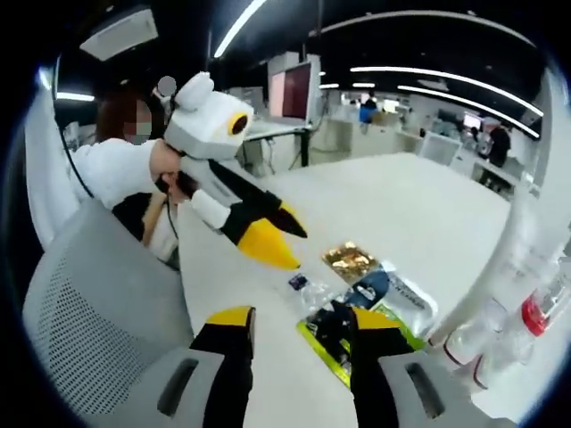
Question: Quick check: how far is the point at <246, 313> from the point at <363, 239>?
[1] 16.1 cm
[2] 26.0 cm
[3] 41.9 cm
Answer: 2

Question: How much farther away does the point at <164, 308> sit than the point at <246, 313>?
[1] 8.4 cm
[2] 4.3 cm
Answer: 1

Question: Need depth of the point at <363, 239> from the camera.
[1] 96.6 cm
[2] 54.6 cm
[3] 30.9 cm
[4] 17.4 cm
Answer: 3

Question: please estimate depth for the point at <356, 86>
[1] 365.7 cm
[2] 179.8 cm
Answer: 1

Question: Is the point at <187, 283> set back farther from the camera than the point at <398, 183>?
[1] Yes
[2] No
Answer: 2

